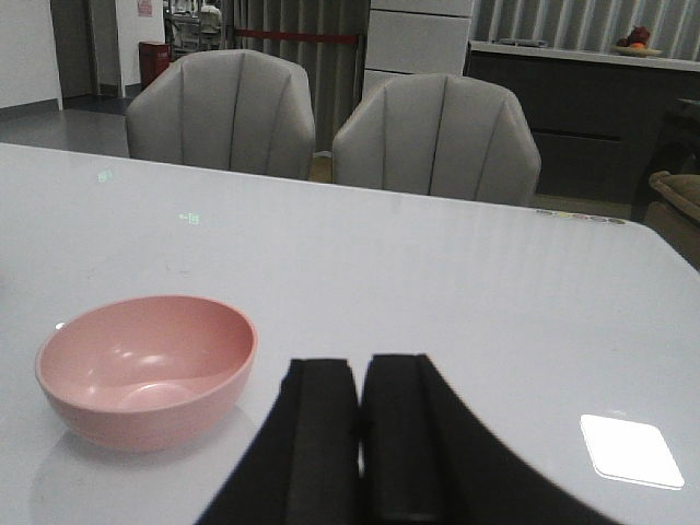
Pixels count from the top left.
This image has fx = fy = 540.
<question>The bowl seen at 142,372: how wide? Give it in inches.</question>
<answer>Around 4.9 inches</answer>
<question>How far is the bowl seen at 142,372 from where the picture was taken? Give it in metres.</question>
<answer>Around 0.389 metres</answer>
